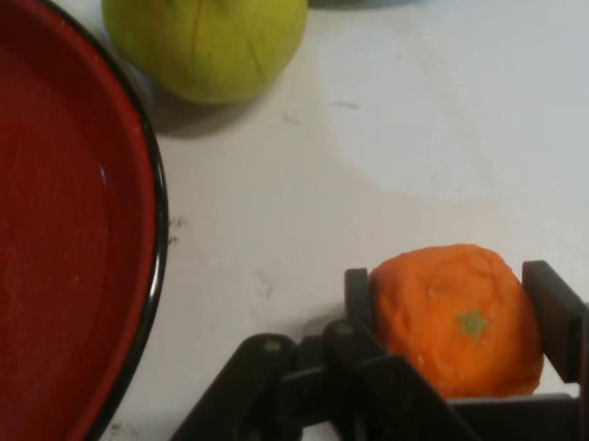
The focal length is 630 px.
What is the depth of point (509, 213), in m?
0.27
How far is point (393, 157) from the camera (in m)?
0.27
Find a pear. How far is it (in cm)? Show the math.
Pixel: (206, 16)
Endpoints: (105, 23), (304, 23)
Size in pixels = 304 - 105 = 199 px
Physical size ≈ 7.4 cm
Depth = focal length × physical size / size in pixels = 630 × 7.4 / 199 = 23.4 cm
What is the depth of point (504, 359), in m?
0.15
